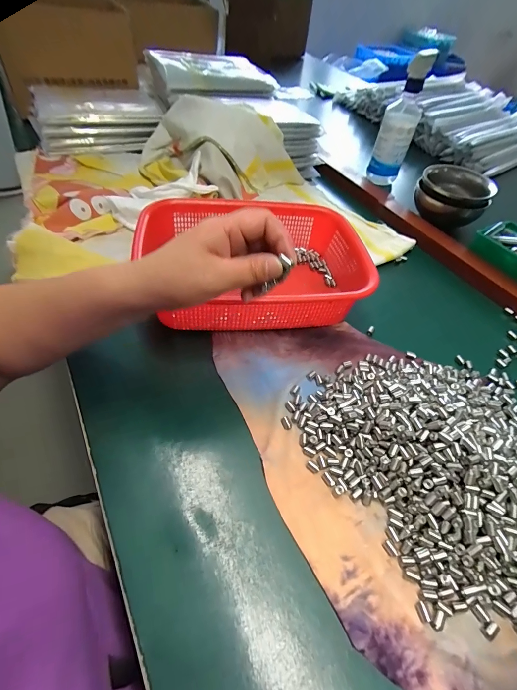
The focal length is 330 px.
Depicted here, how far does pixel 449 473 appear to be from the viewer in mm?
284

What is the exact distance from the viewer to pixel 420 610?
0.247 metres

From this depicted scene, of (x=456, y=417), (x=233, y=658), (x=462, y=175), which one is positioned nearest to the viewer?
(x=233, y=658)

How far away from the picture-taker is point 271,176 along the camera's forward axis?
0.643 meters

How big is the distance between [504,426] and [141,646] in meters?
0.381

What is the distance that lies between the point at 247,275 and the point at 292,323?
0.570ft

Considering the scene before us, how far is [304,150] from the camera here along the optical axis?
0.676 metres

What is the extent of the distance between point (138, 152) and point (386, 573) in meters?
0.854

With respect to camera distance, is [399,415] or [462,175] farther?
[462,175]

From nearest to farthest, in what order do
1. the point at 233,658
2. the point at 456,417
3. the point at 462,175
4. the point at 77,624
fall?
the point at 233,658
the point at 77,624
the point at 456,417
the point at 462,175

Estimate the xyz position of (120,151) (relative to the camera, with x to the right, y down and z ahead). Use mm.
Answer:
(-302, -422, 720)

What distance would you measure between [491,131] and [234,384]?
3.271ft

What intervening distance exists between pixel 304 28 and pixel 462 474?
1.598 metres

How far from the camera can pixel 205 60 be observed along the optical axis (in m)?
0.768

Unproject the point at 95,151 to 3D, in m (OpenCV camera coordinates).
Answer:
(-0.344, -0.409, 0.696)

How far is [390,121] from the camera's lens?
0.674 meters

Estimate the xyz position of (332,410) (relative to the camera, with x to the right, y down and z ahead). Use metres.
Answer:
(0.076, 0.067, 0.338)

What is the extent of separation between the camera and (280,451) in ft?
1.028

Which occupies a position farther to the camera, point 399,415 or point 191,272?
point 399,415

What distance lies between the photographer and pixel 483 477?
282mm

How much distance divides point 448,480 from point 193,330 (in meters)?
0.309

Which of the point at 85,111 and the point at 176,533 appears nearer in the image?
the point at 176,533

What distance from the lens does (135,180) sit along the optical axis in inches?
23.20
